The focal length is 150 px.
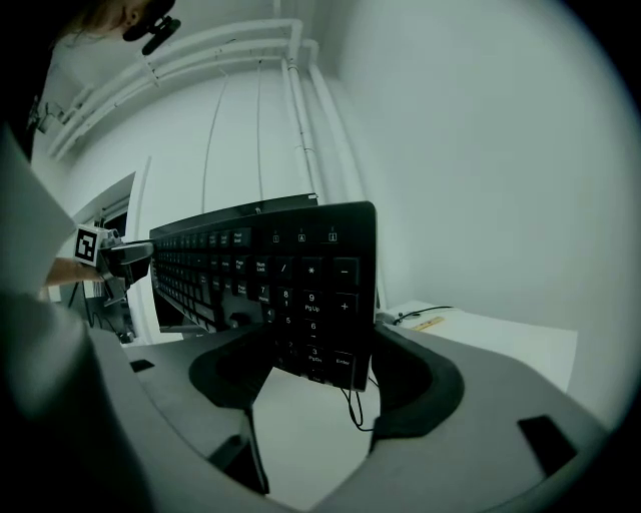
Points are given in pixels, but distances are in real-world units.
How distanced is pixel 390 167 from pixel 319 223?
31.38 inches

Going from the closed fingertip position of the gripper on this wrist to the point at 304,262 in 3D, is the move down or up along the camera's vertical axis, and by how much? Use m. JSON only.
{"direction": "up", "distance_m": 0.048}

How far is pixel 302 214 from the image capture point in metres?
0.086

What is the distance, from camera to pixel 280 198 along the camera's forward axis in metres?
0.443

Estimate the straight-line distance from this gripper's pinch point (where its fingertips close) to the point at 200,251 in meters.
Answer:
0.113

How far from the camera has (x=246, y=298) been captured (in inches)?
3.79

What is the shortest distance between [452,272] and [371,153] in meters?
0.736

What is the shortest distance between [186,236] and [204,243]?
1.43 inches

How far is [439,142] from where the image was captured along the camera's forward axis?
38.1 cm

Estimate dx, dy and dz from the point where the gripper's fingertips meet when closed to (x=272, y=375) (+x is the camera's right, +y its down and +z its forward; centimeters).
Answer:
(-11.1, 24.7, 19.4)

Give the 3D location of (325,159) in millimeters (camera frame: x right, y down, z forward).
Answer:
(19, -500, 746)

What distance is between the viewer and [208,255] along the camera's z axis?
0.355 ft

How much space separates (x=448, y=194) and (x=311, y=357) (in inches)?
24.03

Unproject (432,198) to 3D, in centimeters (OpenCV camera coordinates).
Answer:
(42.0, -20.3, 48.4)

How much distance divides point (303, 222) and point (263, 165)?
804 mm

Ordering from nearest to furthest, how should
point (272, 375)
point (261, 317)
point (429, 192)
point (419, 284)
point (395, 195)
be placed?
1. point (261, 317)
2. point (272, 375)
3. point (429, 192)
4. point (419, 284)
5. point (395, 195)

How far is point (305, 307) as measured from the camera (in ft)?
0.269

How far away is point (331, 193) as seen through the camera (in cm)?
72.0

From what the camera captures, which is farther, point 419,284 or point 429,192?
point 419,284

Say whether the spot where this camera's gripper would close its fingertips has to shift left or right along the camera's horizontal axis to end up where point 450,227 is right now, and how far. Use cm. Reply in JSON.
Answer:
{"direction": "right", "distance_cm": 45.6}

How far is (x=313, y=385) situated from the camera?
257 millimetres

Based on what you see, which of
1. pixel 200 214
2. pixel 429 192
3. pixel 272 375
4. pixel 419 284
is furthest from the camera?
pixel 419 284

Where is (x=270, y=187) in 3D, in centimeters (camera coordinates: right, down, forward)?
(-24.9, -31.6, 69.2)

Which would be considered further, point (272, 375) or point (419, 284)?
point (419, 284)

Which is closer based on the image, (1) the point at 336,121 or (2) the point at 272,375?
(2) the point at 272,375

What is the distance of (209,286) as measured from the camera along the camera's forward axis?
0.109 m

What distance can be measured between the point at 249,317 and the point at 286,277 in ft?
0.148
